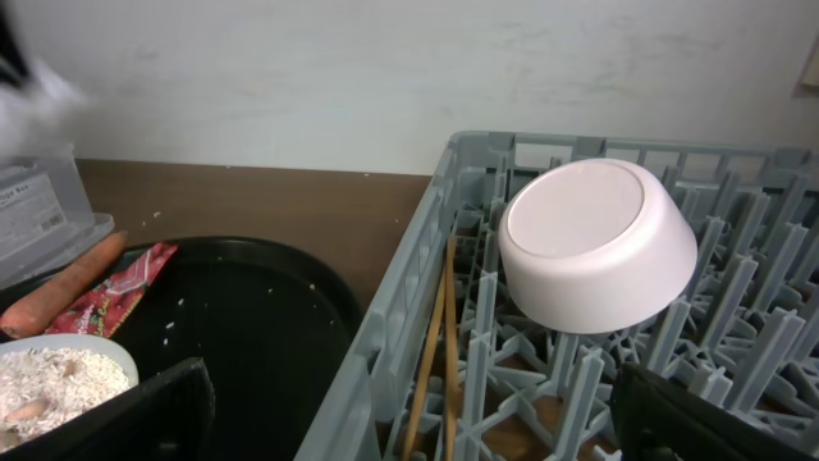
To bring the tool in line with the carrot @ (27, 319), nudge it left.
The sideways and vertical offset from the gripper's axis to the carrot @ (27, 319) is 30.5 cm left and 13.2 cm down.
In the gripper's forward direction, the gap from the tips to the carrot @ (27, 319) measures 19.6 cm.
